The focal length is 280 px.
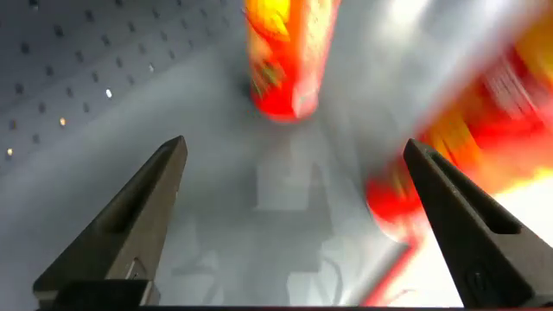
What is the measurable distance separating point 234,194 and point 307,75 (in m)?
0.121

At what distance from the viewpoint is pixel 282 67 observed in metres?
0.211

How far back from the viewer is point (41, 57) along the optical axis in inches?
8.94

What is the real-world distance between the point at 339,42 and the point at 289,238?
0.236 m

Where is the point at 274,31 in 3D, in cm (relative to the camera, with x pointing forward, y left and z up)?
(18.3, 0.2, 8.7)

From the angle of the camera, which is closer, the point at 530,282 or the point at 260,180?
the point at 530,282

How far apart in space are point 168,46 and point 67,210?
189 millimetres

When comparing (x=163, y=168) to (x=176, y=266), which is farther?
(x=176, y=266)

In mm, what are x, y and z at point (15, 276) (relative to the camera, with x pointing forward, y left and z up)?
(227, 214, -91)

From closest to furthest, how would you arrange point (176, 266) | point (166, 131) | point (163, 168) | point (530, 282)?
point (530, 282) < point (163, 168) < point (176, 266) < point (166, 131)

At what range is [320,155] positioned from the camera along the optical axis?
0.877ft

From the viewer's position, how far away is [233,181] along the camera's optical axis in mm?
258

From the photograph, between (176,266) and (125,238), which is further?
(176,266)

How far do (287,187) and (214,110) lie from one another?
0.374 ft

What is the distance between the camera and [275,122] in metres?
0.285

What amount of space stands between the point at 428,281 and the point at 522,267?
0.569 ft

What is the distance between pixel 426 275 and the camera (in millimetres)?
220

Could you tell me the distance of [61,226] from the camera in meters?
0.243

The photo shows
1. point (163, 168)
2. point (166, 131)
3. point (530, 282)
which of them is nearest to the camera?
point (530, 282)

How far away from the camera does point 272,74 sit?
220 millimetres

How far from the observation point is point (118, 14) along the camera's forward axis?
0.245 meters

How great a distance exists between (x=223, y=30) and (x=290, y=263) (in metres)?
0.273

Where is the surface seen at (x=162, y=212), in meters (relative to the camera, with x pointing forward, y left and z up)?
(0.102, 0.042, -0.018)
